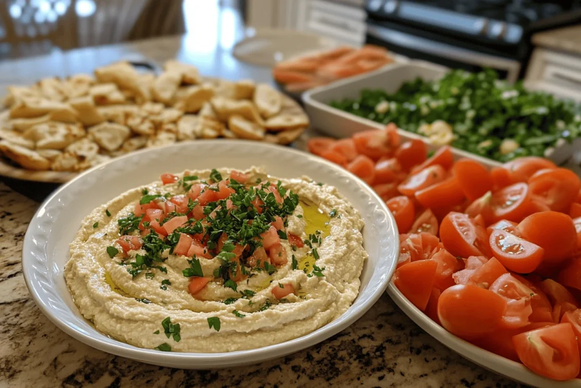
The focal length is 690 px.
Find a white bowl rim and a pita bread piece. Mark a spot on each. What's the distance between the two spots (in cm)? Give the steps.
White bowl rim: at (204, 357), depth ≈ 42.3 cm
Pita bread piece: at (110, 135), depth ≈ 70.1 cm
Offset across the image ≈ 20.7 cm
Depth offset = 70.1 - 42.3 = 27.8 cm
Total distance = sqrt(offset across the image^2 + depth offset^2) = sqrt(20.7^2 + 27.8^2) = 34.7 cm
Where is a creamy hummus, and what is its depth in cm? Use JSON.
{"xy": [222, 297], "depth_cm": 48.0}
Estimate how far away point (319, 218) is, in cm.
56.3
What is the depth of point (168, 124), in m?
0.74
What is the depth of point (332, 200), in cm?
56.7
